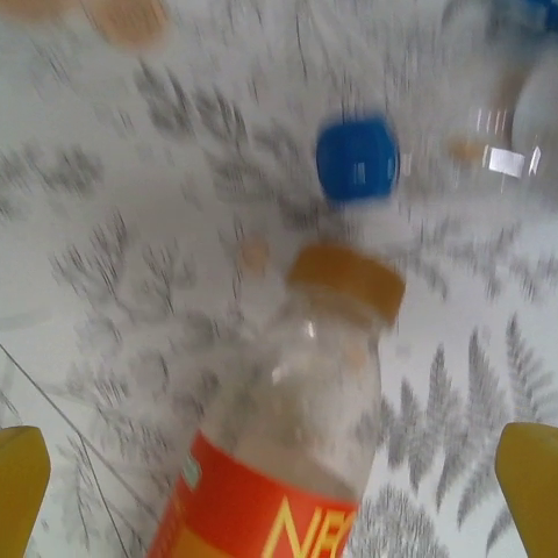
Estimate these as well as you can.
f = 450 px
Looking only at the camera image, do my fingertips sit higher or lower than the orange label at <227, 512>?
Higher.

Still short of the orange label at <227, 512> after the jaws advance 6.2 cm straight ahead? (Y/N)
N.

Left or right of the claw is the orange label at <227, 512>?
Left.

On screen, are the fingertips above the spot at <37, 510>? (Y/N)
Y.

